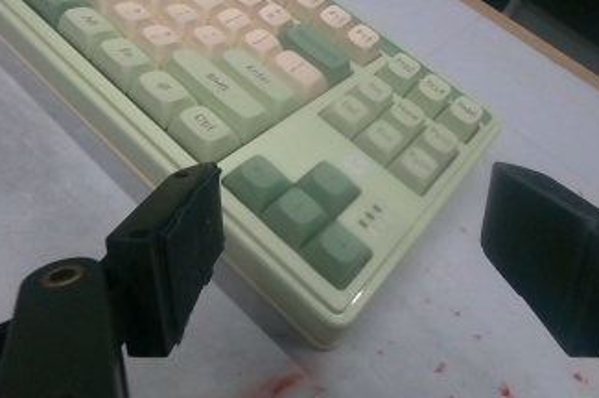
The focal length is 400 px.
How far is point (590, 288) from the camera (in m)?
0.069
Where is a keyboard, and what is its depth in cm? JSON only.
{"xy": [212, 63], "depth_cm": 17.5}
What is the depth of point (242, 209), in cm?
13.8
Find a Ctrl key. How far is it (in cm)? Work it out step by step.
Location: (199, 129)
Endpoints: (181, 113), (224, 156)
Apparent size = sqrt((224 - 181)**2 + (156 - 113)**2) = 61 px
Actual size ~ 2.2 cm
Distance = focal length * actual size / apparent size = 400 * 2.2 / 61 = 14.4 cm
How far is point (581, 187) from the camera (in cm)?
25.3
